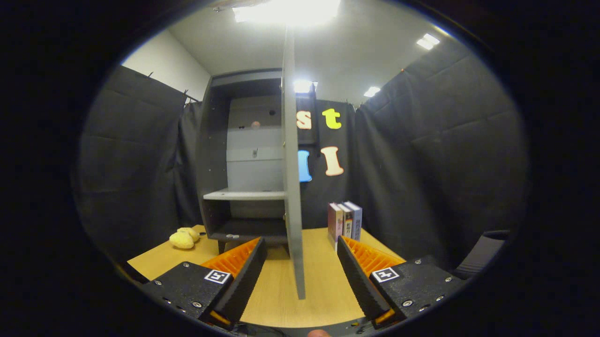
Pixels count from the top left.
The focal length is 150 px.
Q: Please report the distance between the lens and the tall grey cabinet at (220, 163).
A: 67.1 centimeters
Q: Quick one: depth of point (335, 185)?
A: 121.7 centimeters
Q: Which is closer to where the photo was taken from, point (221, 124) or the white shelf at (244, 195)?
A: the white shelf at (244, 195)
